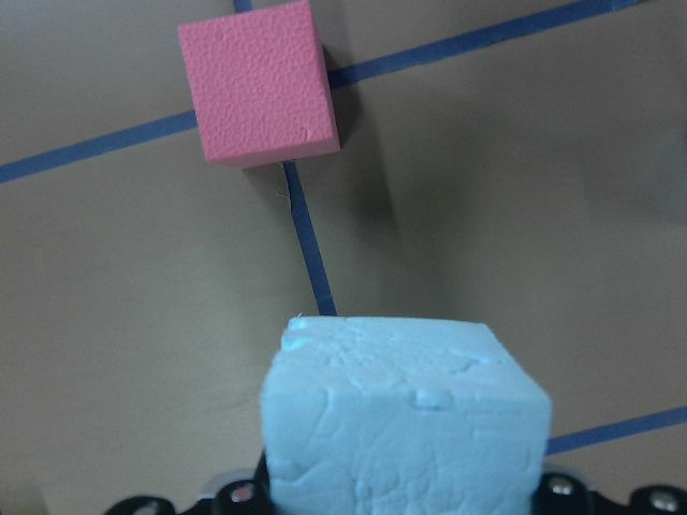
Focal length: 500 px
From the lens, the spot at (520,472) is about 0.113 m away.
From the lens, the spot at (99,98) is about 0.284 m away.
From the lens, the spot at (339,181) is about 0.286 m away.
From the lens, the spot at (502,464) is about 0.112 m away.
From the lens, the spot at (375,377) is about 0.117 m away.
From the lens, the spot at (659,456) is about 0.300 m away.
